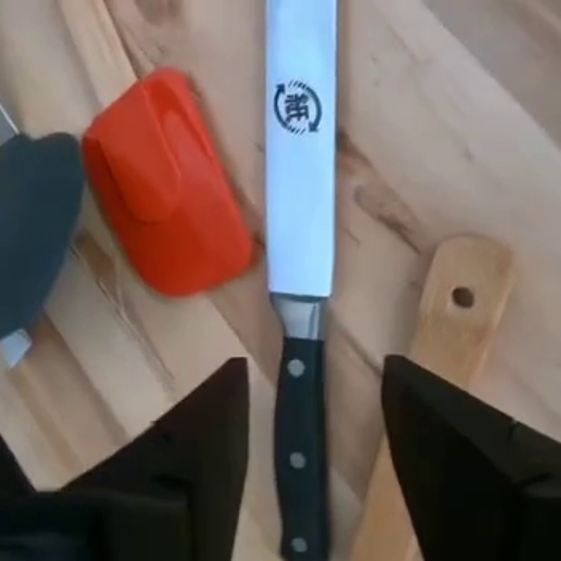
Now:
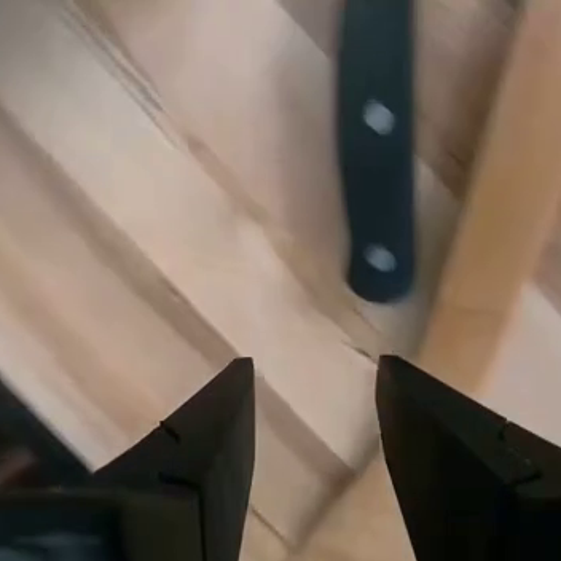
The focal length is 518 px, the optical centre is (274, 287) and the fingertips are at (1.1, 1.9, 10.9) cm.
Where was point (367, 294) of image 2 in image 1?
out of view
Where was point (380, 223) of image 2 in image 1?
[301, 524]
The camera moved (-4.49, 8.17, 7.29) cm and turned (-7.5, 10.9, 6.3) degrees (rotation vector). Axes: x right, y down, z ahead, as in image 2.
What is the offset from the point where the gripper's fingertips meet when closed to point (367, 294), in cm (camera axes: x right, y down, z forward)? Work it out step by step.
Same point in image 1: out of view, so can't triangulate
Depth by eye ~ 15.6 cm
Right of the camera = (x - centre x) * depth / focal length = (367 - 274) * 15.6 / 518 = 2.8 cm
Down from the camera = (y - centre y) * depth / focal length = (294 - 287) * 15.6 / 518 = 0.2 cm
Offset = (right, down, depth) - fingertips = (2.8, 0.2, 15.6) - (1.1, 1.9, 10.9) = (1.7, -1.7, 4.7) cm
Would the fingertips close on that exact spot? no
